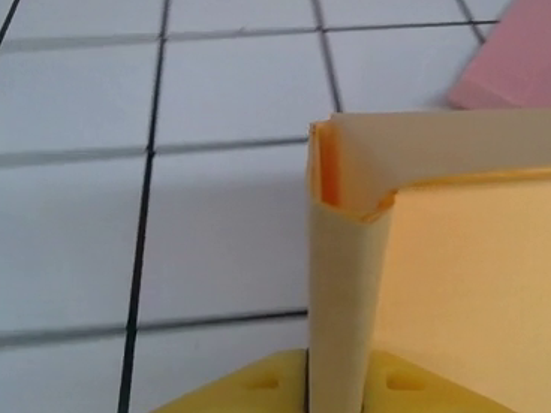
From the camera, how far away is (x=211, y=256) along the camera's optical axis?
261 mm

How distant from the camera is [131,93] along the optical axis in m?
0.335

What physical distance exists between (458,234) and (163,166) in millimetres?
225

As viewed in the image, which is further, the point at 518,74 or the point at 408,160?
the point at 518,74

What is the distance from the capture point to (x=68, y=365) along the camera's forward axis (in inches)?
9.15

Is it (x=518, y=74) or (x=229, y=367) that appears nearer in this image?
(x=229, y=367)

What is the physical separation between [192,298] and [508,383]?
16.2 cm

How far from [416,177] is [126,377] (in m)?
0.184

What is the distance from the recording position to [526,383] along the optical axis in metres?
0.105

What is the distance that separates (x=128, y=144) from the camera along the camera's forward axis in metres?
0.309

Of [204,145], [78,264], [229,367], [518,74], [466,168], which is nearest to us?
[466,168]

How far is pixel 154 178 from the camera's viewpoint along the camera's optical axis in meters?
0.292

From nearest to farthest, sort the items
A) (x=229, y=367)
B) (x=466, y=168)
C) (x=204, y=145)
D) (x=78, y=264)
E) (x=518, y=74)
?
(x=466, y=168) → (x=229, y=367) → (x=78, y=264) → (x=204, y=145) → (x=518, y=74)

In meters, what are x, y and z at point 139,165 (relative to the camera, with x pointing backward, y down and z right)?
(-0.299, -0.021, -0.066)

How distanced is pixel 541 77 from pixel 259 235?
195 mm

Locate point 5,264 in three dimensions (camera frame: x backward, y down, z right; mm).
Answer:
(-264, 24, -115)

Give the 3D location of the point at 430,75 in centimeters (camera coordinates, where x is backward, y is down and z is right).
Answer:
(-33.8, -7.7, 9.1)

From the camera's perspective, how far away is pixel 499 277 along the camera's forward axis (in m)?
0.095

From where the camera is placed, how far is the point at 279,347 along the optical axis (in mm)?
233

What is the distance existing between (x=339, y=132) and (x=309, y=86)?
257 millimetres

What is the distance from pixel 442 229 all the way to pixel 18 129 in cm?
28.3

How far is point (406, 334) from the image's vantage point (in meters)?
0.097

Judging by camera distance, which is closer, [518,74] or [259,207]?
[259,207]
